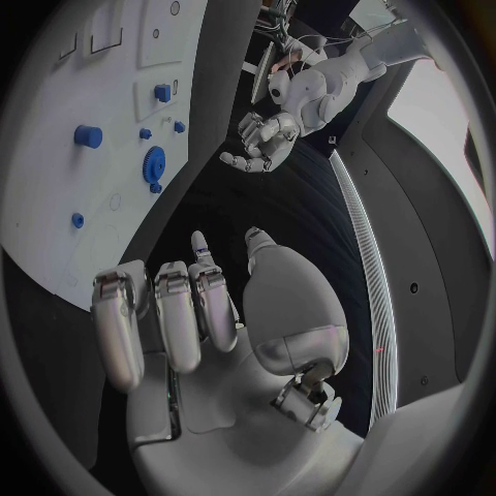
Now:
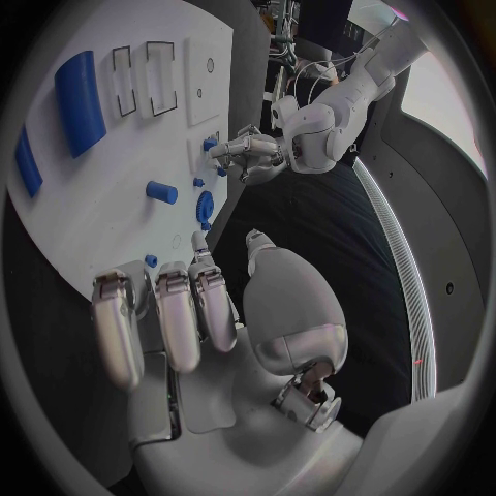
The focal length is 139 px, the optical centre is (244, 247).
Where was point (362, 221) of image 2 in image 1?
[332, 210]
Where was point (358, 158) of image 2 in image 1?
[335, 151]
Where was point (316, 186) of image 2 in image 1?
[290, 168]
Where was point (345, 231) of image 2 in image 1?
[315, 217]
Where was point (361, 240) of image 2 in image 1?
[329, 228]
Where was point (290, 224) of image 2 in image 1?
[259, 201]
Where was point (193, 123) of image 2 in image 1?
[143, 64]
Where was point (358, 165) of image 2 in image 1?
[334, 158]
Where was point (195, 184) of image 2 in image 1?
[142, 136]
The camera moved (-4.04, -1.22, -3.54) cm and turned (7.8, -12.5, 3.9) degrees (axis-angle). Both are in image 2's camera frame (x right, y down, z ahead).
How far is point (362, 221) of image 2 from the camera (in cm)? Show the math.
Same point in image 1: (332, 210)
Lens distortion: too large to triangulate
Depth ≈ 133.7 cm
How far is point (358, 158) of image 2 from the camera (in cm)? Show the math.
Same point in image 1: (335, 151)
Lens distortion: too large to triangulate
Depth ≈ 225.8 cm
